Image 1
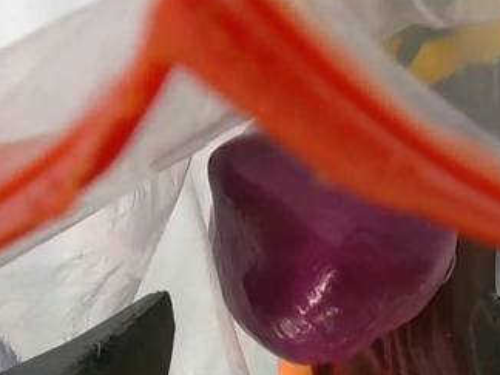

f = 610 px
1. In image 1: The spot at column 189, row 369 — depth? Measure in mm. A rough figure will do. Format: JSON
{"result_mm": 393}
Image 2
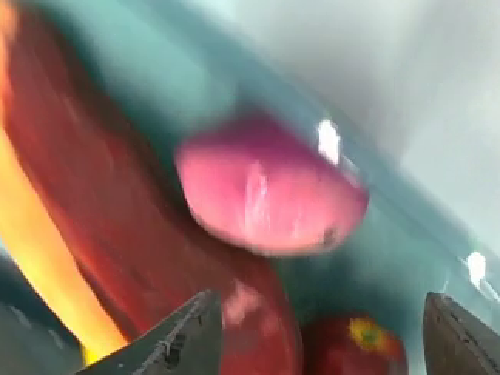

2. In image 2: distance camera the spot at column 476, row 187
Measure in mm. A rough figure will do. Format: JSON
{"result_mm": 262}
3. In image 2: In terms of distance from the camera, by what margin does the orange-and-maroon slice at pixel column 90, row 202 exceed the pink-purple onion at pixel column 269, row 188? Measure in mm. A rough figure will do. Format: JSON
{"result_mm": 63}
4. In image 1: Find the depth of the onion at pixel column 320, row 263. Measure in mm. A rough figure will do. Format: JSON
{"result_mm": 147}
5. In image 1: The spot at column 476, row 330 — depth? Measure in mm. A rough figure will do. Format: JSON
{"result_mm": 141}
